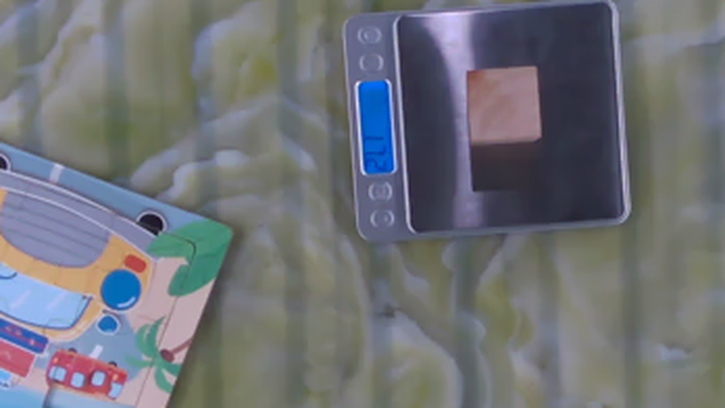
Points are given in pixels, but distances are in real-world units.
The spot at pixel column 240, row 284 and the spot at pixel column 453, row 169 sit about 11.6 cm from each other.
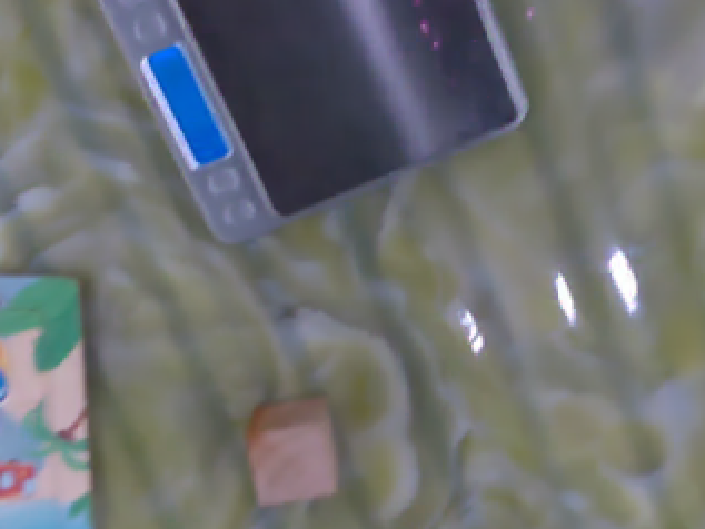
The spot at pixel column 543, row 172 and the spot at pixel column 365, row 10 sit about 9.2 cm from each other.
